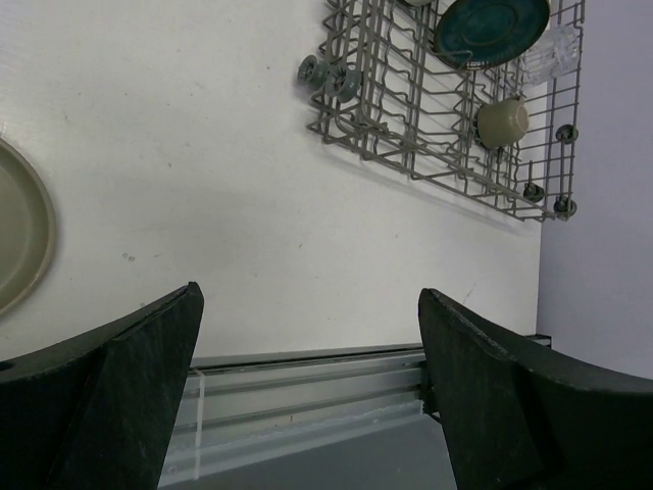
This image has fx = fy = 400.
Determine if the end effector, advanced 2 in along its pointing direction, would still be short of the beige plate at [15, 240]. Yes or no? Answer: yes
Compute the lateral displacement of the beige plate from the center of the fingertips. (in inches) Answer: left 8.1 in
